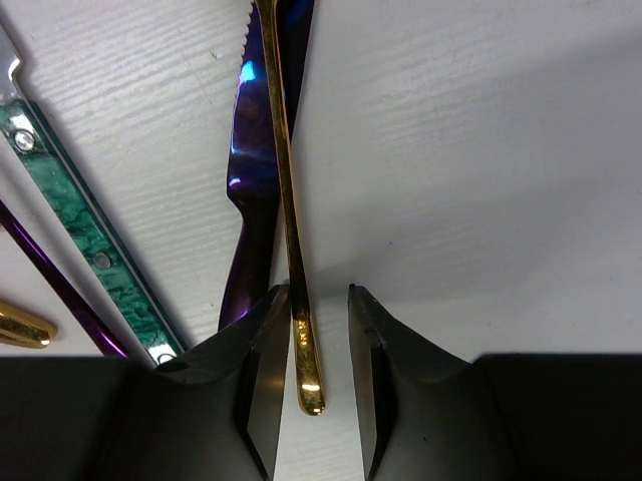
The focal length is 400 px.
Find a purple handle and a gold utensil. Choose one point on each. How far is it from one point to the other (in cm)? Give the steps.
Purple handle: at (248, 281), depth ≈ 14.5 cm
Gold utensil: at (23, 330), depth ≈ 15.3 cm
Offset in the image plane ≈ 9.3 cm
Depth offset = 15.3 − 14.5 = 0.8 cm
Straight-line distance = √(offset in the image plane² + depth offset²) = √(9.3² + 0.8²) = 9.3 cm
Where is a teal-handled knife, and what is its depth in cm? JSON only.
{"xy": [34, 142], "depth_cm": 12.7}
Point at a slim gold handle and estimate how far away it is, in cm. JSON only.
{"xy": [306, 356], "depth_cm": 15.7}
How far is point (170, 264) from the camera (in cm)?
14.7
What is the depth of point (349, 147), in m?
0.132
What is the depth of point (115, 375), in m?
0.033
